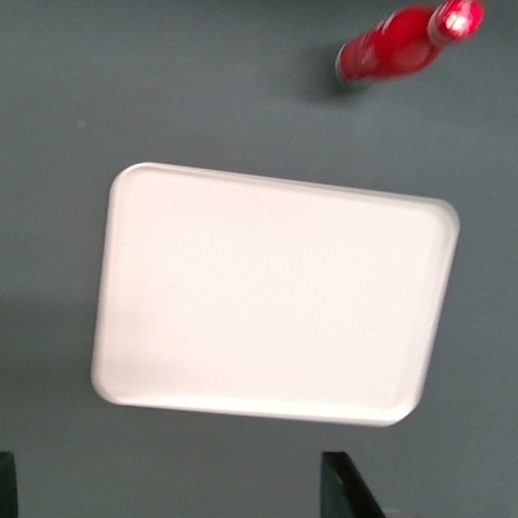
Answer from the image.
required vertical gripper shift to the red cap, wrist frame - 20.8 cm up
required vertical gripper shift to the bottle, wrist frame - 20.6 cm up
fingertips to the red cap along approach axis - 22.3 cm
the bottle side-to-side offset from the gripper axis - 17.2 cm right
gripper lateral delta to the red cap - 18.8 cm right
